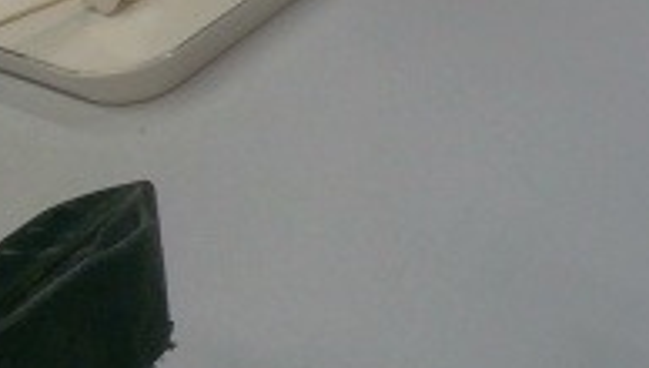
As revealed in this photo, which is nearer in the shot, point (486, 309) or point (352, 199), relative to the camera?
point (486, 309)

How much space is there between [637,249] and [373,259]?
7.7 cm

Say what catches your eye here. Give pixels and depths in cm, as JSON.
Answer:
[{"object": "thin wooden skewer", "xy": [1, 21], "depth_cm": 34.9}, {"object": "tray", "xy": [242, 5], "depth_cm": 30.1}]

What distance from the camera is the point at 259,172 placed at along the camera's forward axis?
9.89 inches

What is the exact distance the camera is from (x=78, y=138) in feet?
0.917

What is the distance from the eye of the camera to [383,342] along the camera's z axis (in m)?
0.192

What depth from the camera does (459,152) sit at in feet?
0.800

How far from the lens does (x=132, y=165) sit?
26.3 centimetres

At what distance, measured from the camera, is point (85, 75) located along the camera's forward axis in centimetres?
27.8

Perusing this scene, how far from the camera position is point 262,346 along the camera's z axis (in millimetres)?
197

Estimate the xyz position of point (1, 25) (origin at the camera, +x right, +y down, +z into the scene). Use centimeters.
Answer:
(-14.1, -7.1, 34.9)

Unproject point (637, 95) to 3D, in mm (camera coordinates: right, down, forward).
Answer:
(116, -33, 254)

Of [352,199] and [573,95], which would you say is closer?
[352,199]

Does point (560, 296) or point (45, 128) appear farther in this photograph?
point (45, 128)

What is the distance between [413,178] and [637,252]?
75mm

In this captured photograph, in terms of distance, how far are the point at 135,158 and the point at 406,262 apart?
10.9 cm

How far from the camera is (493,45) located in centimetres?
29.1
